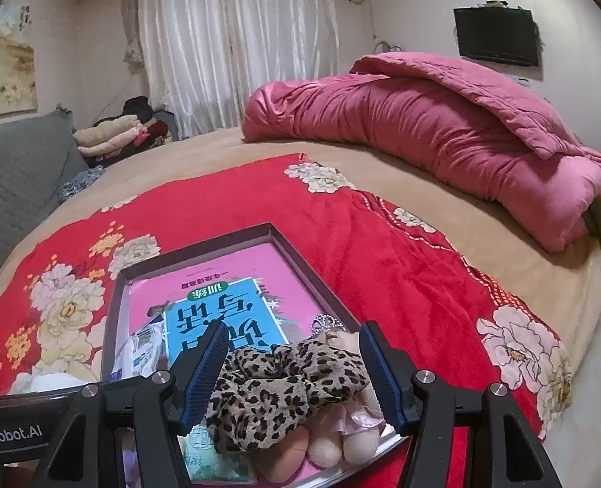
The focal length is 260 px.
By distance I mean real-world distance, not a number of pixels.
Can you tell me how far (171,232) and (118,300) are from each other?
202 millimetres

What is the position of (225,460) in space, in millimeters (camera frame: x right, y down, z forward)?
(-45, 130, 112)

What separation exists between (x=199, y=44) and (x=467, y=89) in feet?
8.83

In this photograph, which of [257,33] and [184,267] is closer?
[184,267]

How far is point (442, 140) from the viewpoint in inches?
18.43

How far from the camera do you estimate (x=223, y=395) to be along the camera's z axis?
126 millimetres

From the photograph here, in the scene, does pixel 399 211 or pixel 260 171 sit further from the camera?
pixel 260 171

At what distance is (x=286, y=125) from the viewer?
942mm

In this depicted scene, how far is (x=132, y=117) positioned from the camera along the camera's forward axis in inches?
57.04

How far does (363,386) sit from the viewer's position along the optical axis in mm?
135

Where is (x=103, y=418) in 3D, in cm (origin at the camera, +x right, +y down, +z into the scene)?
(-6.0, 5.2, 4.8)

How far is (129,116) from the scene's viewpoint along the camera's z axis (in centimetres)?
144.3

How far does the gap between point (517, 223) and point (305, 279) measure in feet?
1.35

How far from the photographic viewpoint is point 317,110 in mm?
869

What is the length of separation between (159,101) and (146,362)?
2714 millimetres

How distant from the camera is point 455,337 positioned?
0.20 metres

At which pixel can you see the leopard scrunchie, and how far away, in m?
(284, 386), 0.128 m

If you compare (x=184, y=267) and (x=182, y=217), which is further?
(x=182, y=217)
